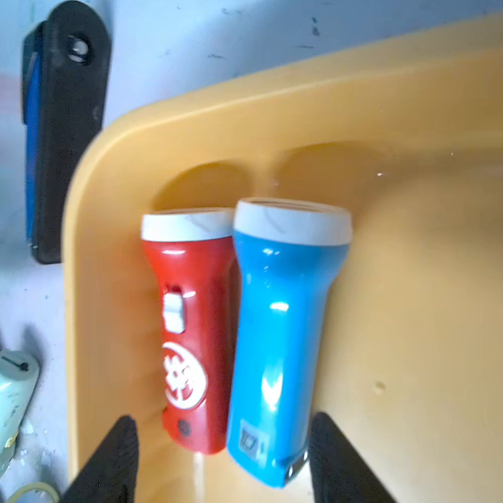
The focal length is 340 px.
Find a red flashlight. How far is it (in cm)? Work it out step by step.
Pixel: (187, 237)
Opposite edges: (186, 209), (195, 451)
Apparent span = √((195 − 186)² + (451 − 209)²) = 242 px
True span ≈ 11.5 cm
Depth = focal length × true span / apparent span = 340 × 11.5 / 242 = 16.2 cm
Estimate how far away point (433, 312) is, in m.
0.14
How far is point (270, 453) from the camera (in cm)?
14.5
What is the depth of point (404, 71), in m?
0.08
